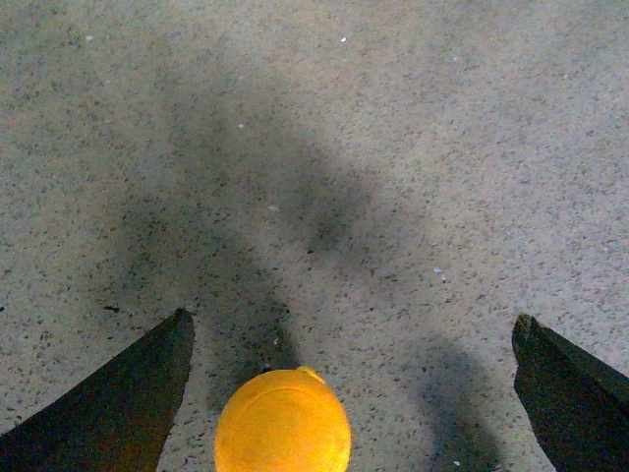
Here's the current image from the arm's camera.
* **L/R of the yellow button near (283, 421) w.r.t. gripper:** left
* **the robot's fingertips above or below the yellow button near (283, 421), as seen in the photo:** above
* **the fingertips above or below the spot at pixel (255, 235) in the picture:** below
